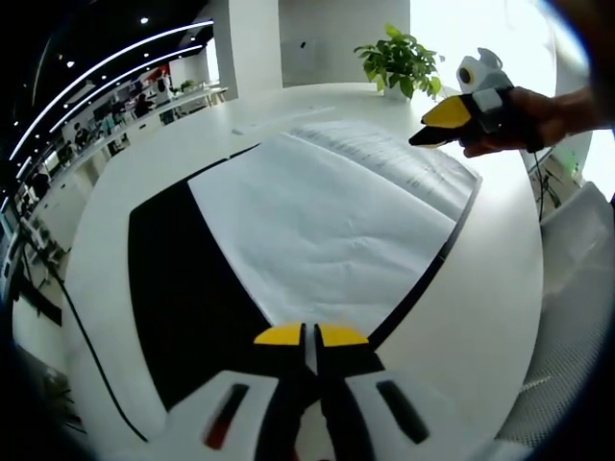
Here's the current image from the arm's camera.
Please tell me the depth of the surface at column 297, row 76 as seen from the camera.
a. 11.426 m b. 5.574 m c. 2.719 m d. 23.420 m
c.
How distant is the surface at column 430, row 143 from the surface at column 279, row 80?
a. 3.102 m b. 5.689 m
a.
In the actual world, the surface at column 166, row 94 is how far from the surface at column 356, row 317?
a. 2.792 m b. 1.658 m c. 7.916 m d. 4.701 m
d.
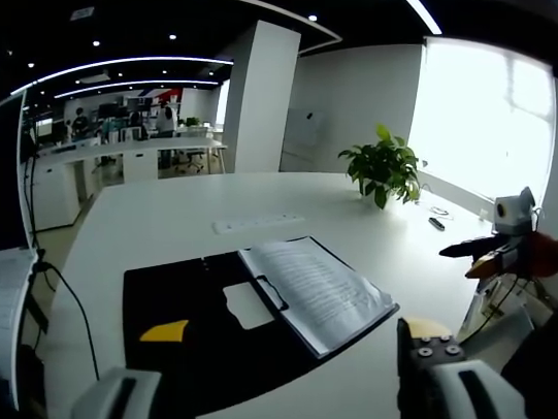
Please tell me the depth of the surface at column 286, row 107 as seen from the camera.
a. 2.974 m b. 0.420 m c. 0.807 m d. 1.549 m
a.
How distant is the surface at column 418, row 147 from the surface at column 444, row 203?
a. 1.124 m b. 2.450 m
a.
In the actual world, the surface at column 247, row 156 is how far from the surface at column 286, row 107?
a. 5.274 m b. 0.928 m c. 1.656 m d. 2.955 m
b.
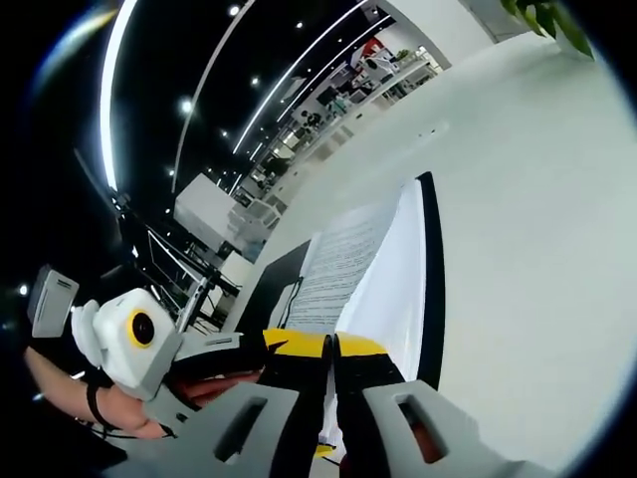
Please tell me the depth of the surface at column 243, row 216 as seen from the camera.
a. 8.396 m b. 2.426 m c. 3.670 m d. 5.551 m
c.
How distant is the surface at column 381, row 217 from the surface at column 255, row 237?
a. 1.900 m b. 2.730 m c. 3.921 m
c.
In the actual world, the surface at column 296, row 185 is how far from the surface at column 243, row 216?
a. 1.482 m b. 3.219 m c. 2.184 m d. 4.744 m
a.
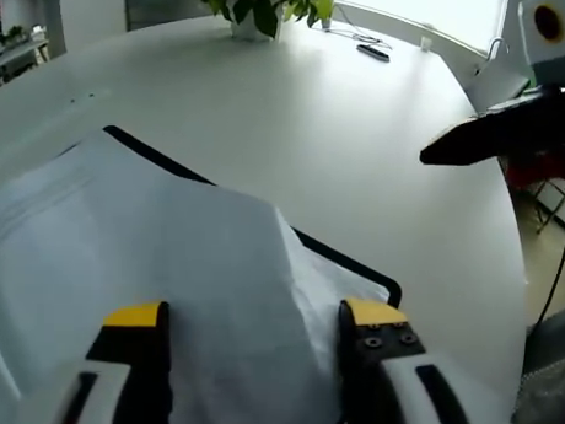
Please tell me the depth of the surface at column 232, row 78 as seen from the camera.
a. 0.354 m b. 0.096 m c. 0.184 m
a.
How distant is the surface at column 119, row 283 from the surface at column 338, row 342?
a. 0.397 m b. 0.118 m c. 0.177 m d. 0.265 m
b.
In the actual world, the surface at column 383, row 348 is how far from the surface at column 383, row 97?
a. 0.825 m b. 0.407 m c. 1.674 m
b.
